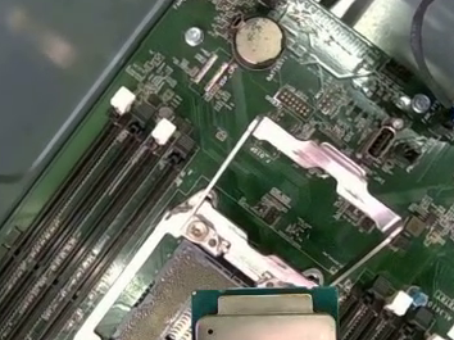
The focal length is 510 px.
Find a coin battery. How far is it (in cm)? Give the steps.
Pixel: (258, 42)
Opposite edges: (231, 42), (284, 42)
Size in pixels = 284 − 231 = 53 px
Real size ≈ 2.2 cm
Distance from the camera = focal length × real size ÷ size in pixels = 510 × 2.2 ÷ 53 = 21.2 cm
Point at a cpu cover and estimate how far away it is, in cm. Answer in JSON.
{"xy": [325, 163], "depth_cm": 21.4}
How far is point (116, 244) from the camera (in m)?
0.213
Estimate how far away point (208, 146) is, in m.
0.216
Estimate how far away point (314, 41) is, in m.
0.217
